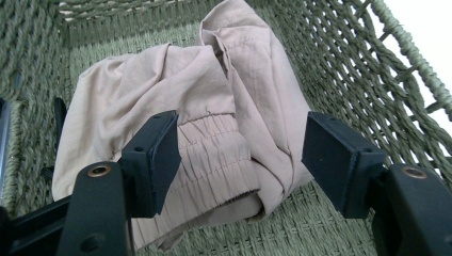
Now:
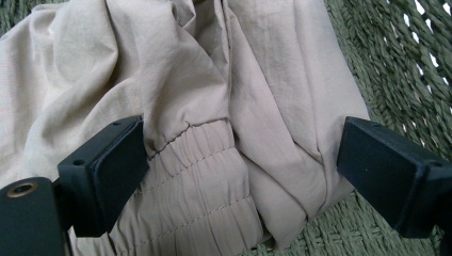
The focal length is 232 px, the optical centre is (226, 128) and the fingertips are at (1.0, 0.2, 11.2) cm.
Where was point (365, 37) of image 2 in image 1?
[313, 91]
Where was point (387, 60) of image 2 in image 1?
[327, 105]
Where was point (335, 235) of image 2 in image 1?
[304, 224]
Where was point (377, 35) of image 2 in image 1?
[321, 90]
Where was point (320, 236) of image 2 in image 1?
[294, 226]
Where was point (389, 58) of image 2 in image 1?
[328, 103]
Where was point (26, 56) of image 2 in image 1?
[94, 88]
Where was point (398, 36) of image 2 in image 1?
[331, 91]
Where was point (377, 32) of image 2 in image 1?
[320, 88]
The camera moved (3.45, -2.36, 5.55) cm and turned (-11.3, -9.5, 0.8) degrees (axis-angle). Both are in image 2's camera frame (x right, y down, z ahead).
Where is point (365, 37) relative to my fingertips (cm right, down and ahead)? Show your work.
Match in image 1: (313, 91)
Lens distortion: small
Corrected for the turn = (313, 91) rotated by (11.3, 9.5, -0.8) degrees = (366, 35)
Shift in y = 35 - 37 = -2 px, too small to triangulate
Depth by eye ≈ 14.7 cm
Right of the camera = (x - centre x) · depth / focal length = (365 - 226) · 14.7 / 232 = 8.8 cm
Down from the camera = (y - centre y) · depth / focal length = (37 - 128) · 14.7 / 232 = -5.8 cm
Offset = (right, down, depth) - fingertips = (8.8, -5.8, 14.7) - (1.0, 0.2, 11.2) = (7.8, -6.0, 3.5) cm
Between the fingers? no
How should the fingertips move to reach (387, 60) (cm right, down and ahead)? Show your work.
Match in image 1: (327, 105)
Lens distortion: small
Corrected for the turn = (327, 105) rotated by (11.3, 9.5, -0.8) degrees = (382, 51)
Shift in y = 51 - 60 = -9 px, too small to triangulate
Depth by eye ≈ 13.0 cm
Right of the camera = (x - centre x) · depth / focal length = (387 - 226) · 13.0 / 232 = 9.0 cm
Down from the camera = (y - centre y) · depth / focal length = (60 - 128) · 13.0 / 232 = -3.8 cm
Offset = (right, down, depth) - fingertips = (9.0, -3.8, 13.0) - (1.0, 0.2, 11.2) = (8.0, -4.0, 1.8) cm
Between the fingers? no
